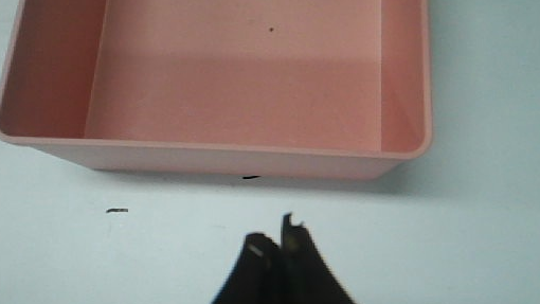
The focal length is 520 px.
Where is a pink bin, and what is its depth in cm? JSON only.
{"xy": [233, 30], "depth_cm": 41.0}
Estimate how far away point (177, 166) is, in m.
0.347
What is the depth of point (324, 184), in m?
0.373
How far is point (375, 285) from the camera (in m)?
0.352
